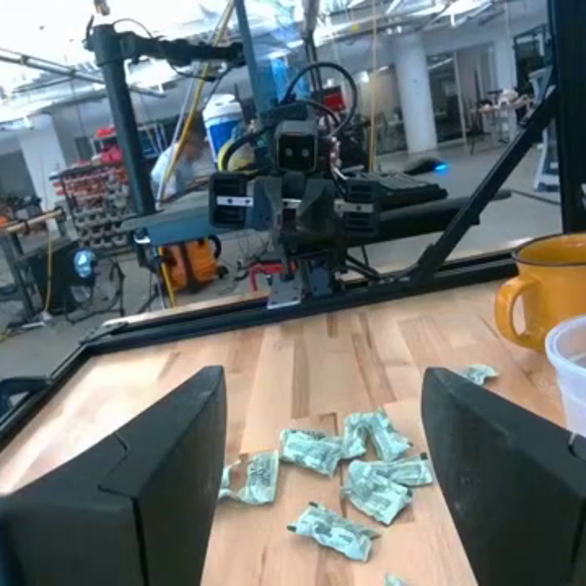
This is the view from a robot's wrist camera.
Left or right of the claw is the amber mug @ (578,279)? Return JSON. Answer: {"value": "right"}
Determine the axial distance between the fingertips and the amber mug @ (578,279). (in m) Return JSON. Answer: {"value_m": 0.268}
